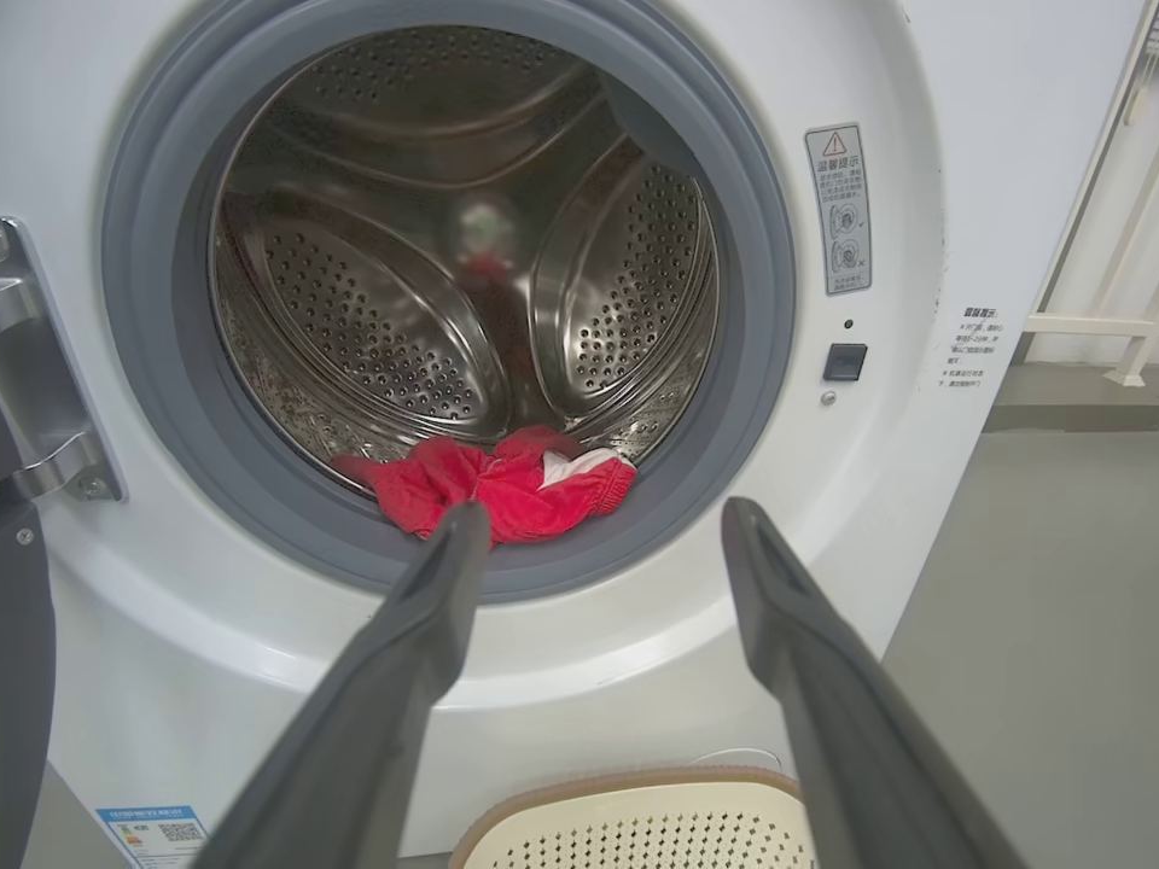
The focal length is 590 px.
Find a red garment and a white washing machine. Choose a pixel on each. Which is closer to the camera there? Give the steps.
Red garment: pixel (449, 474), depth ≈ 42.1 cm
White washing machine: pixel (289, 227), depth ≈ 56.8 cm
Compare the depths: 42.1 < 56.8
Closer: red garment
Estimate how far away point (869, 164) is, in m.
0.277
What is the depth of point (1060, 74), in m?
0.255
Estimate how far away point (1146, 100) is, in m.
1.176
